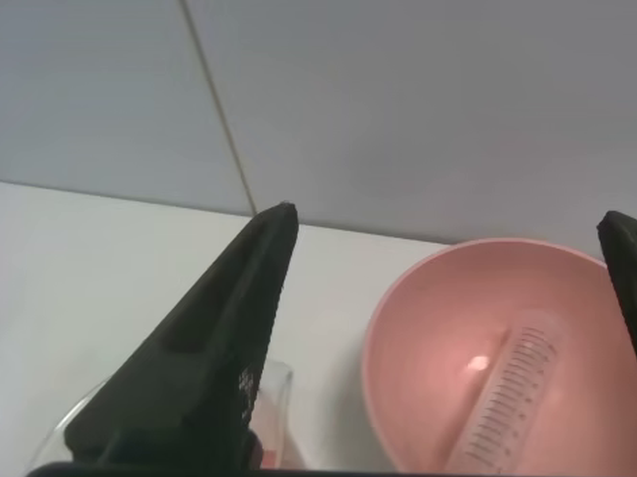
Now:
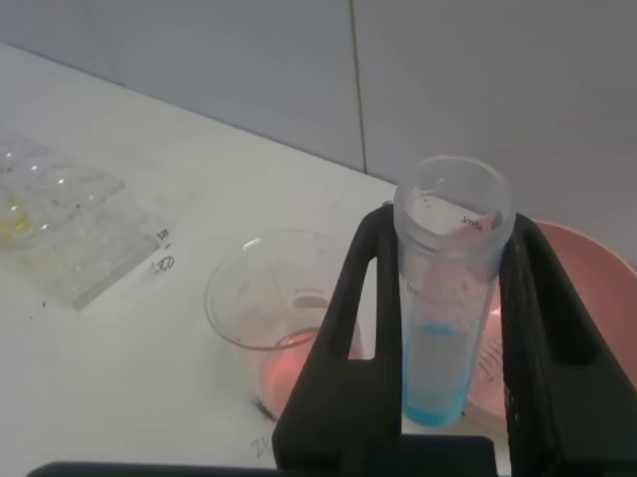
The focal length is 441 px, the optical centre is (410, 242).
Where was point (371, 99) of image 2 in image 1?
[243, 123]
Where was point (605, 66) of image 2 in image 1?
[539, 35]
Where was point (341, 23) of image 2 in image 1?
[177, 28]
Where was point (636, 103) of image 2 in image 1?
[581, 74]
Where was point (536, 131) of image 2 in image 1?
[464, 129]
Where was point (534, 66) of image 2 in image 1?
[451, 48]
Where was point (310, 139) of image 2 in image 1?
[173, 188]
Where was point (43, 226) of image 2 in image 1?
out of view
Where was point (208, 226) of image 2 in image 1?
[44, 341]
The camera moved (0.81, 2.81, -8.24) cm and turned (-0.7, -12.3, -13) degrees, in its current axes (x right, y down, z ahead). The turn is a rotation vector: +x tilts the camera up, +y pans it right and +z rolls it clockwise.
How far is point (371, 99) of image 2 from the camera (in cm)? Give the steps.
Same point in image 1: (243, 123)
Lens distortion: small
Corrected for the turn = (243, 123) rotated by (0.7, 12.3, 13) degrees = (373, 101)
Disparity in x = 373 − 371 = 2 px, too small to triangulate
Depth ≈ 40.1 cm
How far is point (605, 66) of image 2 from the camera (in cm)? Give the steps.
Same point in image 1: (539, 35)
Lens distortion: small
Corrected for the turn = (539, 35) rotated by (0.7, 12.3, 13) degrees = (702, 56)
Disparity in x = 702 − 605 = 97 px
Pixels from centre = 702 − 410 = 292 px
Depth = (focal length × move right − pixels from centre × move ahead) ÷ disparity = (441 × 0.81 − 292 × (-8.24)) ÷ 97 = (357.21 − (-2406.08)) ÷ 97 = 2763.29 ÷ 97 = 28.5 cm
